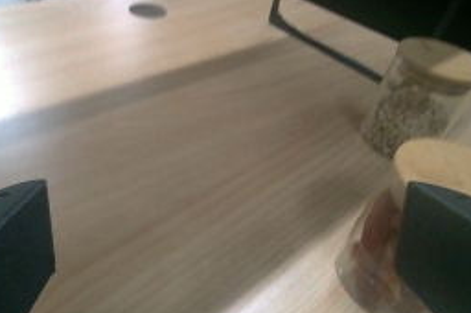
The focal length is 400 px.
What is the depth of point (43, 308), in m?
0.206
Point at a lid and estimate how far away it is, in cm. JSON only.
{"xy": [435, 161], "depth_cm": 19.7}
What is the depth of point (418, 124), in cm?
31.8
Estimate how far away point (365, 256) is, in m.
0.219
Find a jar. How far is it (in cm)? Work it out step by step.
Position in the image: (436, 72)
Opposite edges: (383, 80), (451, 115)
Size in pixels = √((451 - 383)² + (115 - 80)²) = 76 px
Physical size ≈ 5.8 cm
Distance = focal length × physical size / size in pixels = 400 × 5.8 / 76 = 30.5 cm
